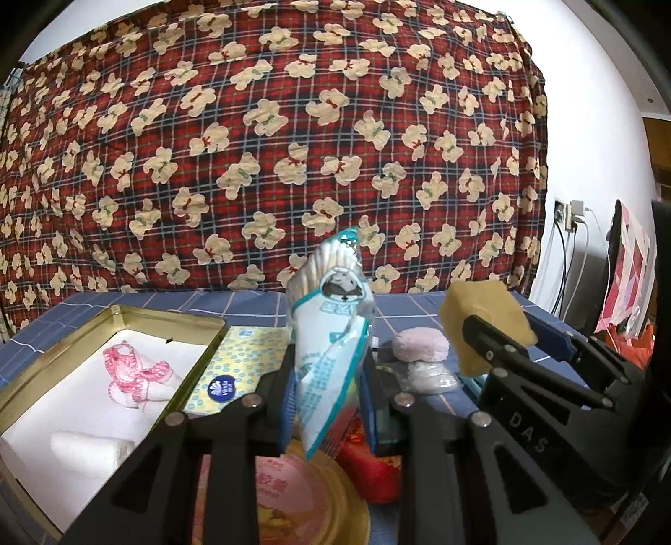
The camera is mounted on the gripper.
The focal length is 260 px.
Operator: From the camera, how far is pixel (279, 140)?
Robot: 38.2 centimeters.
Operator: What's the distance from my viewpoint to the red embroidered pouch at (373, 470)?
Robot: 11.7 centimeters.
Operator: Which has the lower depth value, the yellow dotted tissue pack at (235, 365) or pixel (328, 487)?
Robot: Pixel (328, 487).
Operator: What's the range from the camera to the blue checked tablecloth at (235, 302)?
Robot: 43.5 centimeters.
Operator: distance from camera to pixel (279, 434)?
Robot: 6.6 centimeters.
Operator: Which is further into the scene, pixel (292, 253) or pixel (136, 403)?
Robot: Pixel (292, 253).
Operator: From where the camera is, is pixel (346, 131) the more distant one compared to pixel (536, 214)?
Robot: No.
